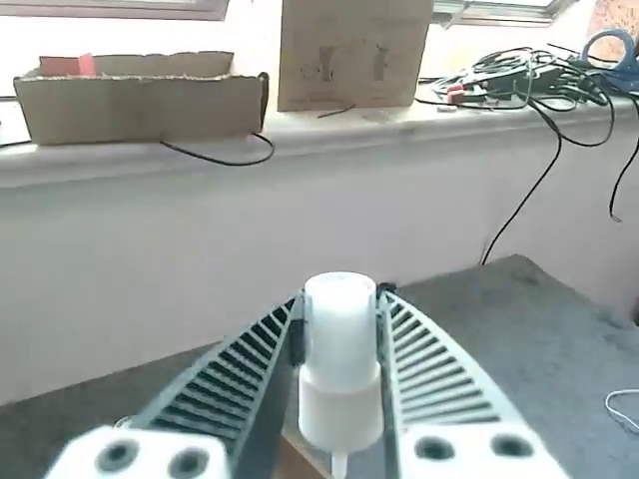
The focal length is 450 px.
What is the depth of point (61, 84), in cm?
32.7
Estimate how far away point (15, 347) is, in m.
0.44
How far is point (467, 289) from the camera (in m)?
0.68
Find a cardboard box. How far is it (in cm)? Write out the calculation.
Pixel: (181, 97)
Opposite edges: (20, 102), (267, 94)
Size in pixels = √((267 − 20)² + (102 − 94)²) = 247 px
Actual size ≈ 18.2 cm
Depth = focal length × actual size / size in pixels = 450 × 18.2 / 247 = 33.2 cm
